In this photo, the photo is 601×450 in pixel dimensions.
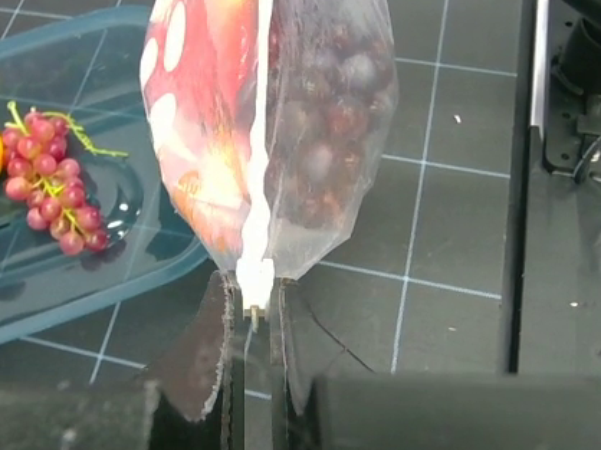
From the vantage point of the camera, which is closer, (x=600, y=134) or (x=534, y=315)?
(x=534, y=315)

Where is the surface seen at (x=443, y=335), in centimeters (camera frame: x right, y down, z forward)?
(10.5, 8.1, 42.1)

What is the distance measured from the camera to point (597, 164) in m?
0.458

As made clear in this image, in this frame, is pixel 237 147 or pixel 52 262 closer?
pixel 237 147

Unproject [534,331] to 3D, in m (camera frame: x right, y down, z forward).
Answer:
(0.169, 0.077, 0.416)

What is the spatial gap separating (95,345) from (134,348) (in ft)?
0.102

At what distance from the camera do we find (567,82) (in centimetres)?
48.0

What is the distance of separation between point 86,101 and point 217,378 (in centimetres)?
49.6

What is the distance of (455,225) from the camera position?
0.456 metres

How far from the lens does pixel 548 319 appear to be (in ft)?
1.375

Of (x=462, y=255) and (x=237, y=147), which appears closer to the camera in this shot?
(x=237, y=147)

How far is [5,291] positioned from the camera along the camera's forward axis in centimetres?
44.7

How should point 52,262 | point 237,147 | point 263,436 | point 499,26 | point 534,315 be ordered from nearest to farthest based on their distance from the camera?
point 237,147, point 263,436, point 534,315, point 52,262, point 499,26

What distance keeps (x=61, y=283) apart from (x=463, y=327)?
316mm

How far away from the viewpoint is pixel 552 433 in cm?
3.3

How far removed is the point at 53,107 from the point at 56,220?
139mm

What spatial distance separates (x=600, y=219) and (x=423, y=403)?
1.552 ft

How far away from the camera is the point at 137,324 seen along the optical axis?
1.418ft

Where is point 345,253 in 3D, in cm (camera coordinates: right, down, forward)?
(3.5, 2.2, 44.7)

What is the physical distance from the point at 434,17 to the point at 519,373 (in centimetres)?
33.2

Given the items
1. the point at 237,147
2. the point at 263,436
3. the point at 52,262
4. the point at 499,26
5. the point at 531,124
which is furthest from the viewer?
the point at 499,26

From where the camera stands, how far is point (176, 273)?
0.368 m

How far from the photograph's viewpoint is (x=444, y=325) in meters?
0.424
